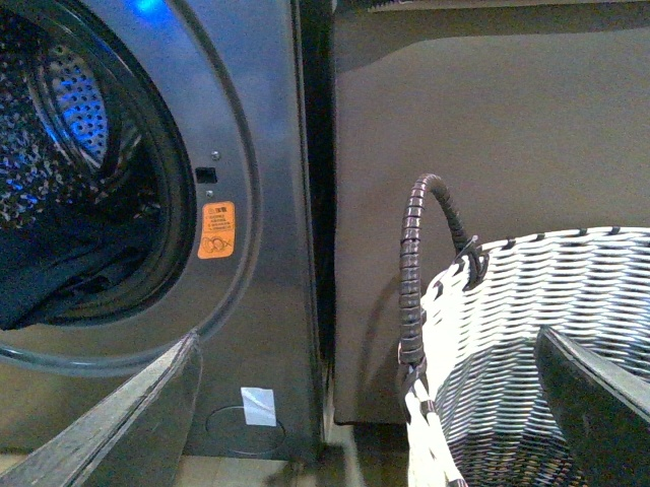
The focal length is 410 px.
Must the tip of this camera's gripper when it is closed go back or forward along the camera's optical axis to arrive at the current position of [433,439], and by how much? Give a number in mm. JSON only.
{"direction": "forward", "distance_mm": 65}

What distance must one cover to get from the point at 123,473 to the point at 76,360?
0.513 metres

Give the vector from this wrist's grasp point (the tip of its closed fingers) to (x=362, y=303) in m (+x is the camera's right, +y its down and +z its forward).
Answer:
(0.032, 0.039, 0.346)

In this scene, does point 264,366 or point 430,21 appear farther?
point 264,366

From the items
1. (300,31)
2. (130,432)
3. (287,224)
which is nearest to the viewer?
(130,432)

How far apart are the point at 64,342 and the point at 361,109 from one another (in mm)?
435

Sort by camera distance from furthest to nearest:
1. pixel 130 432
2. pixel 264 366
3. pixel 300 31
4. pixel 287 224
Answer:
pixel 264 366, pixel 287 224, pixel 300 31, pixel 130 432

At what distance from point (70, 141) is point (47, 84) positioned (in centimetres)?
10.6

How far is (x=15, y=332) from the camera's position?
0.478 m

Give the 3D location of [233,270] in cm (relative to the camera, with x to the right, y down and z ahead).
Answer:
(-9.2, 2.2, 40.3)

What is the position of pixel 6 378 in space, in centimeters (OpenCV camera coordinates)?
(-41.0, 16.8, 51.5)

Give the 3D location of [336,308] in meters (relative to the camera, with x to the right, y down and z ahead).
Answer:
(0.013, 0.068, 0.455)

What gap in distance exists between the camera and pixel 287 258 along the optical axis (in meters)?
0.390

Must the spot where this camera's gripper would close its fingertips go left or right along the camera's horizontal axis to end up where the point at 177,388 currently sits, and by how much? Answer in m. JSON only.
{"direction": "left", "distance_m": 0.039}

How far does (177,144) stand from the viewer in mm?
343

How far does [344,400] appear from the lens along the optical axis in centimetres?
53.5

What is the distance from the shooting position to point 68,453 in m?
0.061

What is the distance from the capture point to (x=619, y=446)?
72mm

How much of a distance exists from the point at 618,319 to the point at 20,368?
2.232ft

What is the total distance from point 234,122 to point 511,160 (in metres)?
0.235

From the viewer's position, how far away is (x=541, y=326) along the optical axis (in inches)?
15.21

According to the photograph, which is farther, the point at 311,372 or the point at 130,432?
the point at 311,372

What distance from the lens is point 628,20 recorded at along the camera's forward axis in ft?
0.943

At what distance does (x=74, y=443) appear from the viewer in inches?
2.47

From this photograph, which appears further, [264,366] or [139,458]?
[264,366]

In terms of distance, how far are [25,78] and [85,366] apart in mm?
561

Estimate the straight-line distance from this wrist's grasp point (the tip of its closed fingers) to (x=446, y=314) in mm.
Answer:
202
